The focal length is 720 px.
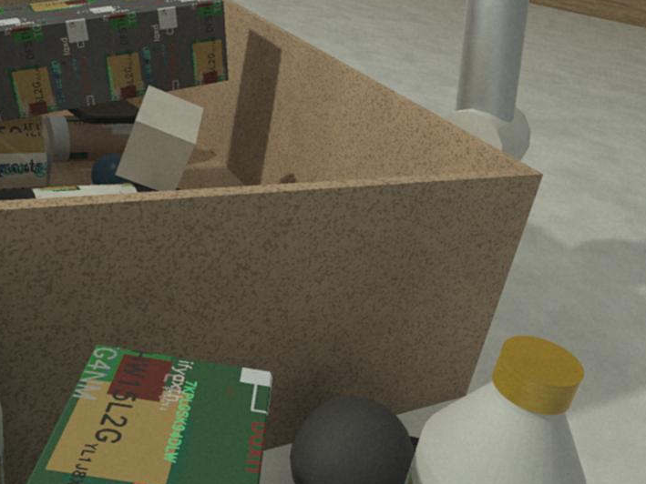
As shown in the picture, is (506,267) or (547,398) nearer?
(547,398)

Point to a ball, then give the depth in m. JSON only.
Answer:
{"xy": [351, 459], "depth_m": 0.351}

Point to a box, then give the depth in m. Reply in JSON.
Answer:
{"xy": [84, 50], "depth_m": 0.573}

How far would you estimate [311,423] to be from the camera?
1.216ft

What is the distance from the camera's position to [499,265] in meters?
0.452

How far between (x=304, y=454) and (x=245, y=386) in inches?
5.43

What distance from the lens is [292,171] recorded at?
2.187 feet

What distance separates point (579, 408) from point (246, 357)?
27.0cm

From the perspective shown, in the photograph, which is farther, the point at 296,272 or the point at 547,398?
the point at 296,272

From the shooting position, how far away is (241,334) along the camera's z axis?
36.8 centimetres

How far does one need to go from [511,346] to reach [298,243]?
128 millimetres

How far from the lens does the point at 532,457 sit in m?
0.258

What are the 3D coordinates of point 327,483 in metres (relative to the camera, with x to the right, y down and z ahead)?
(0.002, 0.119, 0.353)

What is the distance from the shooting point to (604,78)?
5.522ft

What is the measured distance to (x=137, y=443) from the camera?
0.680 ft

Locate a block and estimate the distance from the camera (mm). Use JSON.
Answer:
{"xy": [160, 141], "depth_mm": 539}

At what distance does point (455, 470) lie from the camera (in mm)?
265

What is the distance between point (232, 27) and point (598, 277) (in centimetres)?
44.9

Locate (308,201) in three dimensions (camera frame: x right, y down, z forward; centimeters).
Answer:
(-0.7, -2.0, 34.8)

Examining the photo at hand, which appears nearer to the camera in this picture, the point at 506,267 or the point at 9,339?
the point at 9,339
